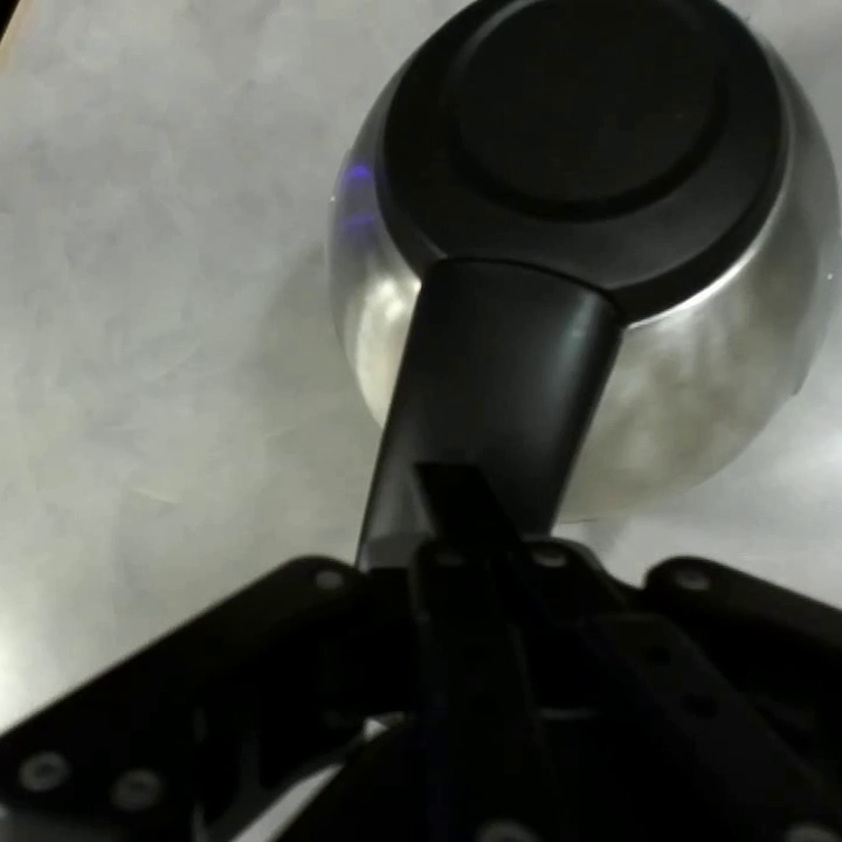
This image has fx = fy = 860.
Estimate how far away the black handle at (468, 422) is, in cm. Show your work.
Actual size: about 4.0 cm
Edge pixels: (391, 402), (578, 451)
Size in pixels = sqrt((578 - 391)^2 + (451 - 402)^2) = 193 px
Distance from the camera = focal length * actual size / size in pixels = 860 * 4.0 / 193 = 17.8 cm
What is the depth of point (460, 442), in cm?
17.6
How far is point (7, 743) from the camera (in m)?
0.09
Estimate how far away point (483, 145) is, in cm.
18.4
